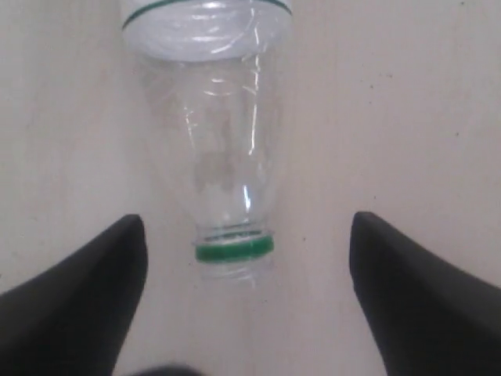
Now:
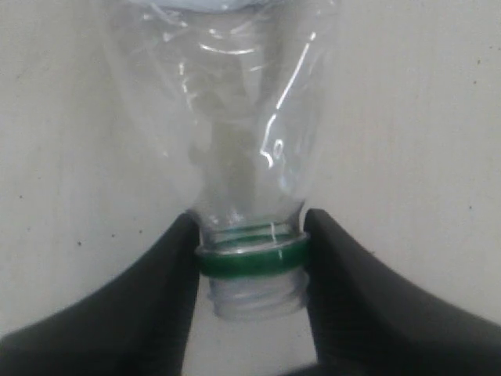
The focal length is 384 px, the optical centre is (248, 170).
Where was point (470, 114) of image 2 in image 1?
[371, 136]
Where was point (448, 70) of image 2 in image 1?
[352, 104]
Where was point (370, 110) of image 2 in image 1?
[296, 138]
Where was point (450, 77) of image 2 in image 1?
[354, 109]
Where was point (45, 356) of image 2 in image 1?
on the gripper
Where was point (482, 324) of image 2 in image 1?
on the gripper
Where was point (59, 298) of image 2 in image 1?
hidden
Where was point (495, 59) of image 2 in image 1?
[388, 92]
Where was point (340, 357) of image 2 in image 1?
on the gripper
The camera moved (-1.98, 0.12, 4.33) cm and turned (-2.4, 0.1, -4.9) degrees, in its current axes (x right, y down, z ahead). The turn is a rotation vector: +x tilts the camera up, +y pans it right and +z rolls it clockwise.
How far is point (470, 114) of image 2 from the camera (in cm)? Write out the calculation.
Match in image 1: (371, 136)
Lens distortion: small
With the camera's turn undone = (371, 136) rotated by (2.4, -0.1, 4.9) degrees = (374, 130)
Shift in x = 374 − 470 = -96 px
Pixels from centre = 374 − 248 = 126 px
Depth = (focal length × move right − pixels from centre × move ahead) / shift = (384 × (-1.98) − 126 × 4.33) / (-96) = (-760.32 − 545.58) / (-96) = -1305.9 / (-96) = 13.6 cm
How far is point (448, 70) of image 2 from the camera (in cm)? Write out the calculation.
Match in image 1: (352, 104)
Lens distortion: small
With the camera's turn undone = (352, 104) rotated by (2.4, -0.1, 4.9) degrees = (358, 97)
Shift in x = 358 − 448 = -90 px
Pixels from centre = 358 − 248 = 110 px
Depth = (focal length × move right − pixels from centre × move ahead) / shift = (384 × (-1.98) − 110 × 4.33) / (-90) = (-760.32 − 476.3) / (-90) = -1236.62 / (-90) = 13.7 cm
